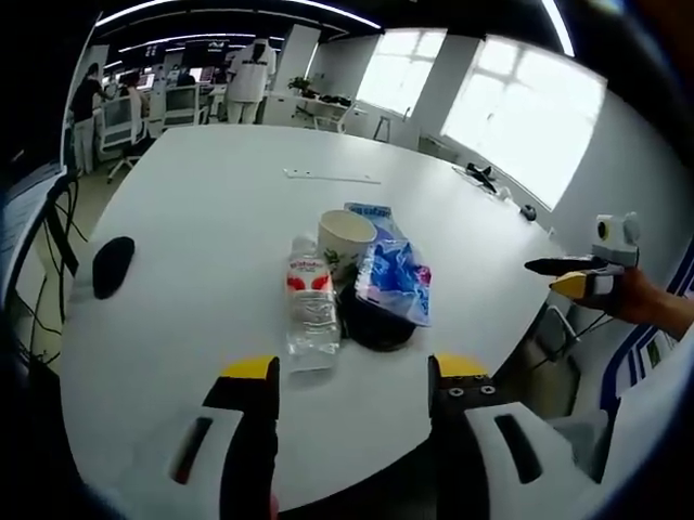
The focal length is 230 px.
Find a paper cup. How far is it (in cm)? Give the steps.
Pixel: (338, 237)
Endpoints: (317, 232), (362, 256)
Span in the image = √((362 − 317)² + (256 − 232)²) = 51 px
Real span ≈ 6.2 cm
Distance from the camera = focal length × real span / span in the image = 230 × 6.2 / 51 = 28.0 cm
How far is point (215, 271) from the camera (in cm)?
26.0
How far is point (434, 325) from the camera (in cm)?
31.1
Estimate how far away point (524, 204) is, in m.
1.909
